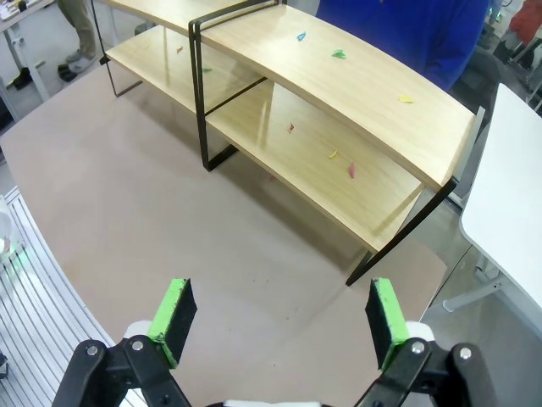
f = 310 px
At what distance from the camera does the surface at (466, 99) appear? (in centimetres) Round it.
It's roughly 180 cm from the lens.

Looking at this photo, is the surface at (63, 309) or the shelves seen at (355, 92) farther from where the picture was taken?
Looks like the surface at (63, 309).

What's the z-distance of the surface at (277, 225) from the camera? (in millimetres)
The surface at (277, 225) sits about 640 mm away.

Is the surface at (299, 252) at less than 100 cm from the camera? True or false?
True

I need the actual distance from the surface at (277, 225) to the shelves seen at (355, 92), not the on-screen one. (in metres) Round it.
It's about 0.35 m.

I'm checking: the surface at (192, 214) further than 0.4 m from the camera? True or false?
True

